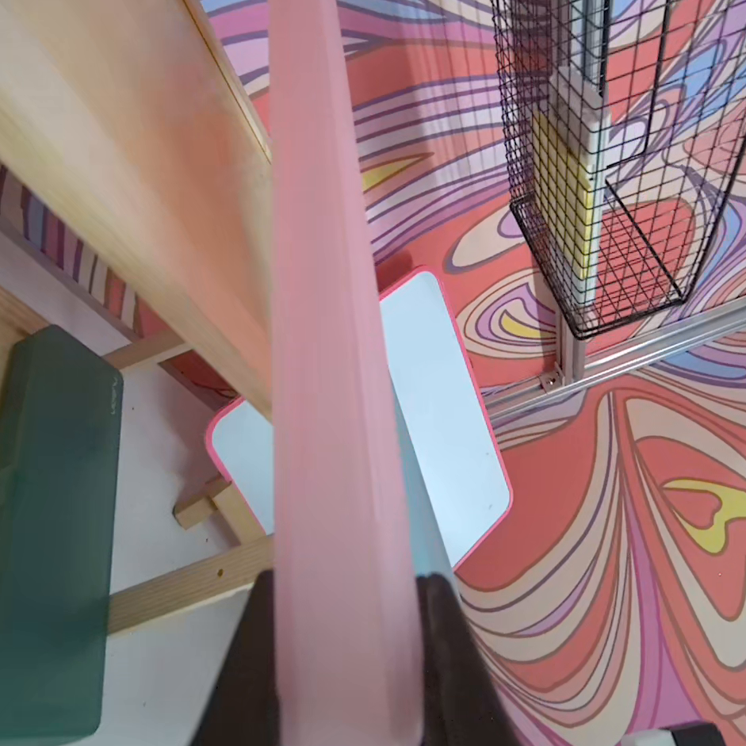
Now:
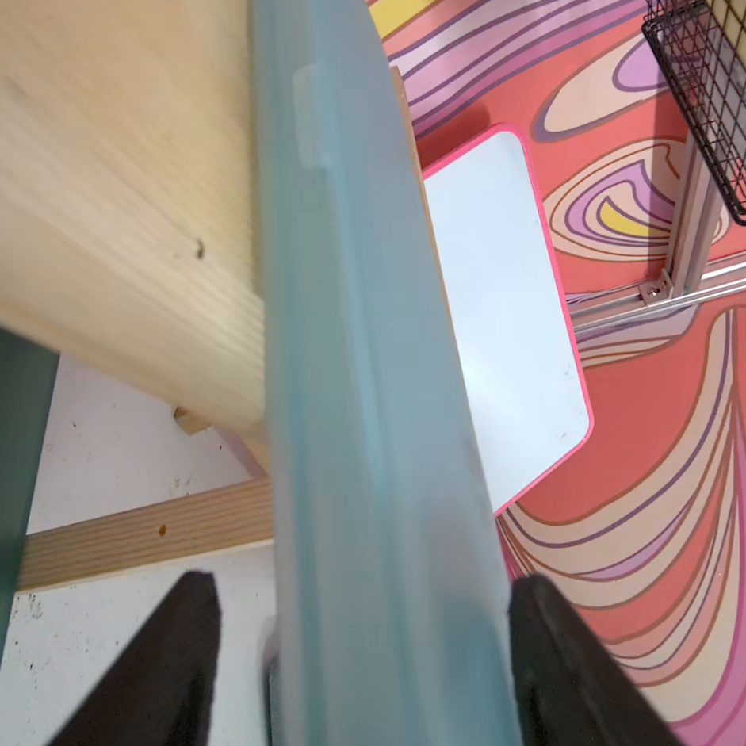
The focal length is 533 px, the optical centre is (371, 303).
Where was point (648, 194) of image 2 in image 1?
[535, 306]
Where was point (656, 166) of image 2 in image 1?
[537, 286]
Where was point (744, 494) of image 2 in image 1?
[635, 543]
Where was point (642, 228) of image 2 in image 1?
[535, 332]
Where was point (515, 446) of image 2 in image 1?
[452, 524]
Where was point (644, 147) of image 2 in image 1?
[527, 274]
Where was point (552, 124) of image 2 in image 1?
[458, 261]
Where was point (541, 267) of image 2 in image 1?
[459, 369]
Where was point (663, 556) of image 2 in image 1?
[579, 606]
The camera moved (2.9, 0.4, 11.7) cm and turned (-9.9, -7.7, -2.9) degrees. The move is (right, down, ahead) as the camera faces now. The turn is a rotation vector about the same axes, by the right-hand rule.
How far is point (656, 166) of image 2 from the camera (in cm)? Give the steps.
In image 1: (537, 286)
Lens distortion: small, but non-square pixels can throw off triangulation
Estimated depth ≈ 50.9 cm
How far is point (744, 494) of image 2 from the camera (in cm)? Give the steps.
In image 1: (635, 543)
Lens distortion: small, but non-square pixels can throw off triangulation
Estimated depth ≈ 55.8 cm
